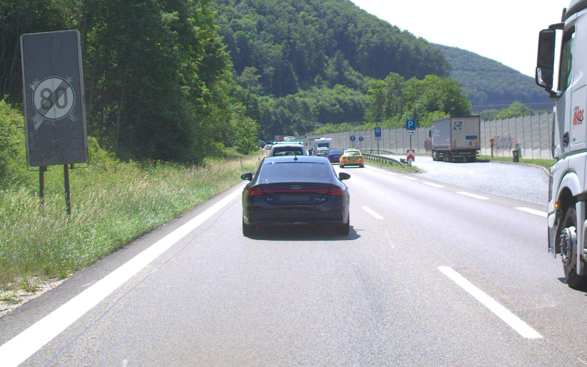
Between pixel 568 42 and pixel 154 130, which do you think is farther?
pixel 154 130

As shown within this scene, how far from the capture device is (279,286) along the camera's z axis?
13960 mm

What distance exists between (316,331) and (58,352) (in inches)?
88.7

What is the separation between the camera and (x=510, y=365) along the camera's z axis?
9066 millimetres

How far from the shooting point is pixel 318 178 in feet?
68.6

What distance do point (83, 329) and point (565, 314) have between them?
4.59 meters

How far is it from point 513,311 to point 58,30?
2452 inches

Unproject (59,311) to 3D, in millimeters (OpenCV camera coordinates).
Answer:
(-2184, 1182, 11781)

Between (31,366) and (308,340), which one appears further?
(308,340)

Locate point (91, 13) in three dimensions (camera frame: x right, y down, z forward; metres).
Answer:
(-10.95, -9.12, 68.12)

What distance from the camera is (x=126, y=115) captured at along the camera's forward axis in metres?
66.4

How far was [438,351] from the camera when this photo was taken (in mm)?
9673

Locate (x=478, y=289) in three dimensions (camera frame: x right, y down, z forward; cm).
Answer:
(203, 116, 1389)

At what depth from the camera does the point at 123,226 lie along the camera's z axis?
19148mm

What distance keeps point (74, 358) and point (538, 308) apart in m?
5.06

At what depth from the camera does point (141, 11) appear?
65.0 metres

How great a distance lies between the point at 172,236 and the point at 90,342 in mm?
12074

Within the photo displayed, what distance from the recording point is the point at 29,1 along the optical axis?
66409 mm

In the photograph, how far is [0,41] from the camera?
69.2m

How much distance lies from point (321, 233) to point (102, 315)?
38.0 feet

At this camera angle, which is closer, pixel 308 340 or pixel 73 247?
pixel 308 340

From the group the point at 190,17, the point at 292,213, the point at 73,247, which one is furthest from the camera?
the point at 190,17

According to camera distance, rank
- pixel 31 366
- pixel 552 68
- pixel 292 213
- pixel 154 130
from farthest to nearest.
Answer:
pixel 154 130 → pixel 292 213 → pixel 552 68 → pixel 31 366
